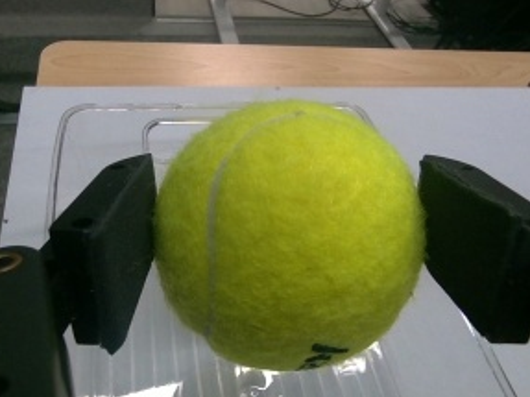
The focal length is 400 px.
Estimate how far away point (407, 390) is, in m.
0.21
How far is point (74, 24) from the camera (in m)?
1.50
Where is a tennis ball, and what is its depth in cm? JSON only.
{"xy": [289, 213], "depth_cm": 8.1}
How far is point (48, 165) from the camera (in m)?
0.26
